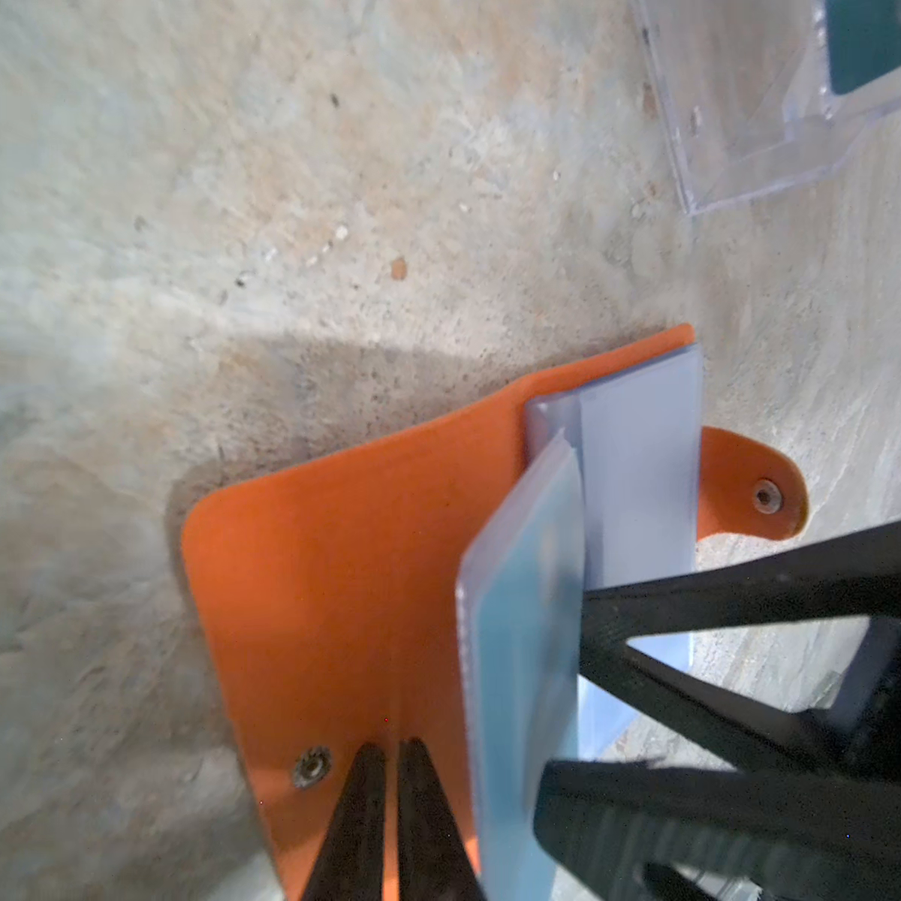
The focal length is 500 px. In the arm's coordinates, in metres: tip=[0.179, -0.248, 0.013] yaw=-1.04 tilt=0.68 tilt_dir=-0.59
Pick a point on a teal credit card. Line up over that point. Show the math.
Teal credit card: at (878, 32)
Where the gripper would land: (357, 742)
Gap right in the image ≈ 0.116 m
Gap up in the image ≈ 0.138 m
Image right, in the arm's axes = (cos(yaw), sin(yaw)) = (cos(-1.04), sin(-1.04)) = (0.506, -0.862)
Image up, in the arm's axes = (-sin(yaw), cos(yaw)) = (0.862, 0.506)
Move = gap right × image right + gap up × image up = 0.116 × (0.506, -0.862) + 0.138 × (0.862, 0.506) = (0.178, -0.030) m
Goal = tip + move = (0.179, -0.248) + (0.178, -0.030) = (0.357, -0.278) m
Length of the move = √(0.178² + (-0.030)²) = 0.181 m
Lined up to begin with (within 0.02 m)? 0.181 ≥ 0.02, so no
